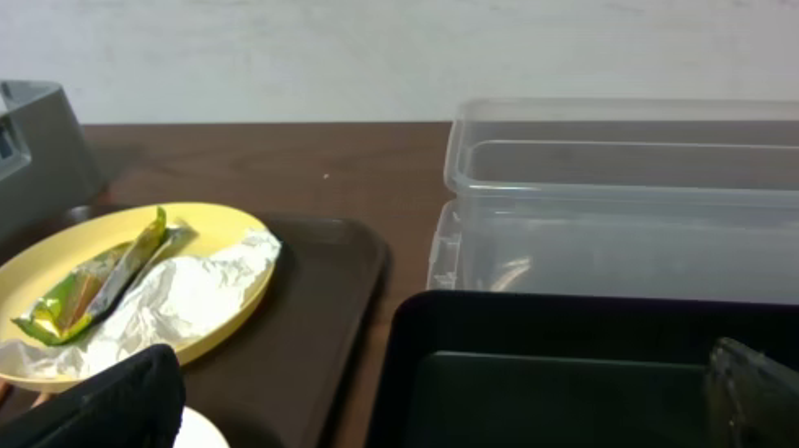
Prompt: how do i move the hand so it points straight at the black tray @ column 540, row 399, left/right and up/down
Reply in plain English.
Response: 0.057 m right and 0.147 m down, roughly.

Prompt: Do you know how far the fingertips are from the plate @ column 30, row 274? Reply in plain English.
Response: About 0.387 m straight-line.

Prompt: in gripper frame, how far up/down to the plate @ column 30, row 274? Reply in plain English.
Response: You'd move 0.129 m down.

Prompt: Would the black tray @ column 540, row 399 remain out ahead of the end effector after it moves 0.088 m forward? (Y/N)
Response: Y.

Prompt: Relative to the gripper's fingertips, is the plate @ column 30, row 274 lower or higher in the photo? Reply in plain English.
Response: The plate @ column 30, row 274 is higher in the photo.

